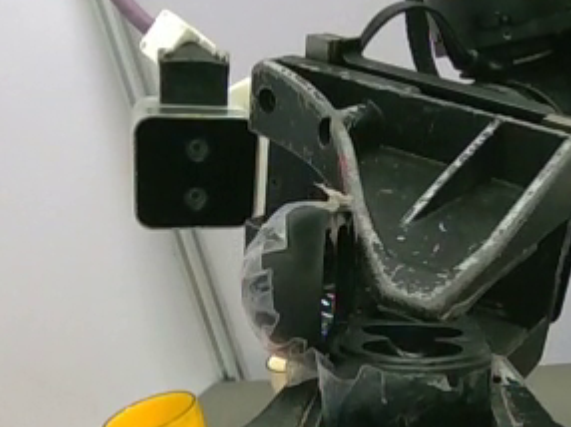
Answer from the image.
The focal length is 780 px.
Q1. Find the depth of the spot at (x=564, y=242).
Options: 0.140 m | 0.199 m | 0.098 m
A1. 0.199 m

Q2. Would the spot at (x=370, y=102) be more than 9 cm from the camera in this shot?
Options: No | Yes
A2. Yes

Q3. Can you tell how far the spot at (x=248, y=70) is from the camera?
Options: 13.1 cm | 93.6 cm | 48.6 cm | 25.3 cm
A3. 93.6 cm

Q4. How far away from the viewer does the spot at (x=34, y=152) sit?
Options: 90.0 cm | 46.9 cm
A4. 90.0 cm

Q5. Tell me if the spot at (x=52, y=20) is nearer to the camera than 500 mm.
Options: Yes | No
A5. No

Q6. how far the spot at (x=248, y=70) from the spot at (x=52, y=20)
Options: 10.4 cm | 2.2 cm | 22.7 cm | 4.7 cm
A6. 22.7 cm

